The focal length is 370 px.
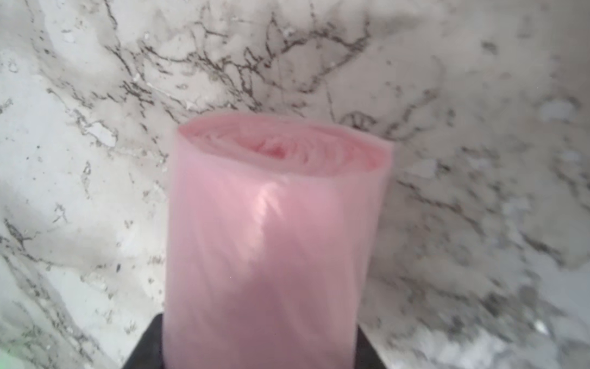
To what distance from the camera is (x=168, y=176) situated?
13.0 cm

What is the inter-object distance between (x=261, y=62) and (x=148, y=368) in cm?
8.2

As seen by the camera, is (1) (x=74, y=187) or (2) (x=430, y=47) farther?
(1) (x=74, y=187)

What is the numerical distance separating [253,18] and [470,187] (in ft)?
0.255

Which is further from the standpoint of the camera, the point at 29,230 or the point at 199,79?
the point at 29,230

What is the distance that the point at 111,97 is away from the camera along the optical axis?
5.02 inches

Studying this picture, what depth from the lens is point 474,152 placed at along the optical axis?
0.353 feet

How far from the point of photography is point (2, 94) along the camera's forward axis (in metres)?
0.139

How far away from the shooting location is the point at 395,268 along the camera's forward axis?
120 mm

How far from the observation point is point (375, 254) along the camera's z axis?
4.73 inches

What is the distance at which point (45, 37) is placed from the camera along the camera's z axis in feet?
0.419

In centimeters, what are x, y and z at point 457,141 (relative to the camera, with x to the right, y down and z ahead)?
(4.4, -1.2, 10.8)

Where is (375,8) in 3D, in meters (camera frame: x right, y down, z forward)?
(0.022, -0.047, 0.103)

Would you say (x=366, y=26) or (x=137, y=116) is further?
(x=137, y=116)

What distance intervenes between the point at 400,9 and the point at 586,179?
0.200 ft

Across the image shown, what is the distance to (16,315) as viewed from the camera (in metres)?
0.164

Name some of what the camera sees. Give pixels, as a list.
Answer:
- pink trash-bag roll (272, 231)

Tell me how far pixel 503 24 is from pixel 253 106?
71mm
